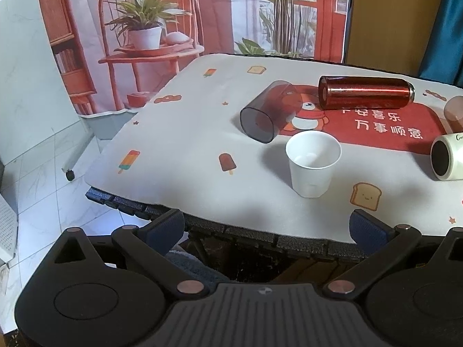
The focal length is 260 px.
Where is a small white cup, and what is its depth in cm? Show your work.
Position in the image: (313, 152)
Edges: (313, 130), (313, 197)
Span in the image = 197 - 130 = 67 px
Actual span ≈ 8.5 cm
Depth = focal length × actual span / span in the image = 260 × 8.5 / 67 = 33.0 cm
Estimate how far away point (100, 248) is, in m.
0.079
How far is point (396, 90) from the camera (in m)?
0.449
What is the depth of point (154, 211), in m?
0.311
